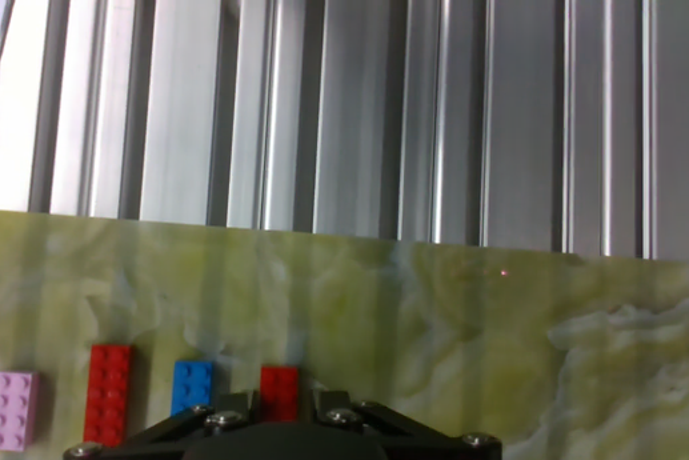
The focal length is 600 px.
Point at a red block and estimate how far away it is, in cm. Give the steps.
Location: (109, 355)
Opposite edges: (87, 393), (127, 396)
Apparent span = √((127 - 87)² + (396 - 393)²) = 40 px
Actual span ≈ 1.6 cm
Depth = focal length × actual span / apparent span = 600 × 1.6 / 40 = 24.0 cm
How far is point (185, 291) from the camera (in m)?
0.265
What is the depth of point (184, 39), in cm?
27.8
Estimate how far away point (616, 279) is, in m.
0.273
